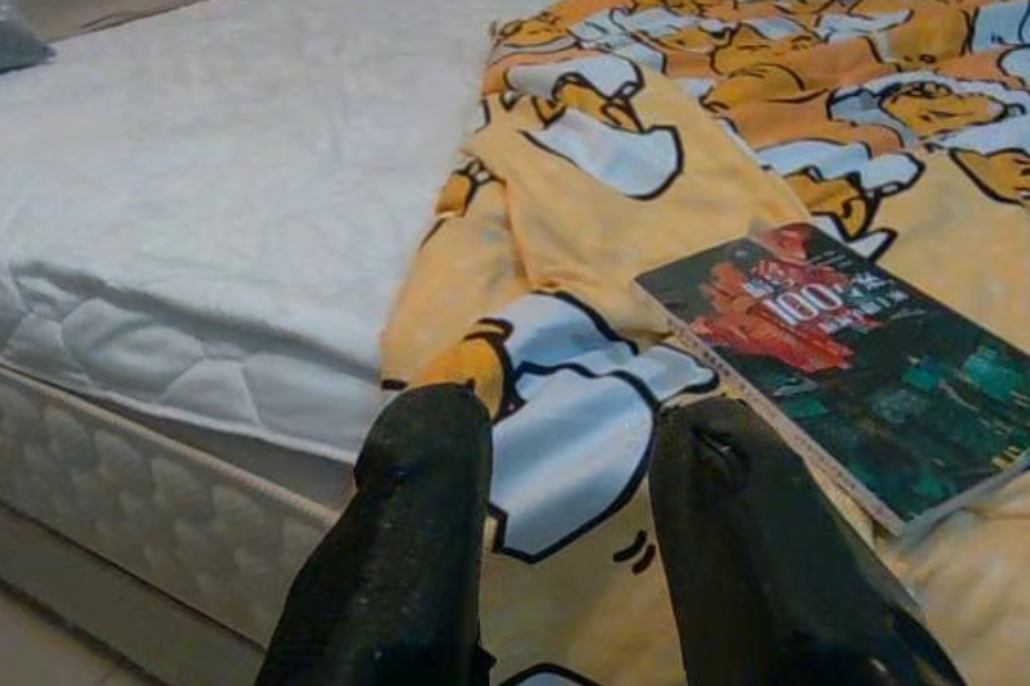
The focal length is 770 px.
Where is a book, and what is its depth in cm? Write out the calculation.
Position in the image: (923, 411)
Edge pixels: (665, 265), (1013, 475)
Apparent size = √((1013 - 665)² + (475 - 265)²) = 406 px
Physical size ≈ 20.3 cm
Distance = focal length · physical size / apparent size = 770 · 20.3 / 406 = 38.5 cm
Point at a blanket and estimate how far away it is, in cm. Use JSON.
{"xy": [913, 108], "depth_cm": 68.7}
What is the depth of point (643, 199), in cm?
52.1
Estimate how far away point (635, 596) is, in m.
0.362
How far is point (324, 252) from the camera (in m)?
0.572
